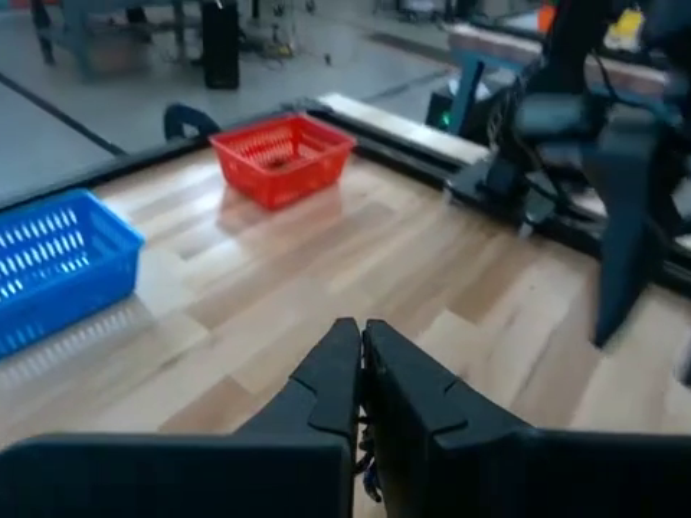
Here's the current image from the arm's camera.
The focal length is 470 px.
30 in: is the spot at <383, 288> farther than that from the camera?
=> no
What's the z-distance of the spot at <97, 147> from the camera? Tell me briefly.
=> About 96.6 in.
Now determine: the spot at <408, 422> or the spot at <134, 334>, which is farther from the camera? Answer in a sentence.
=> It's the spot at <134, 334>.
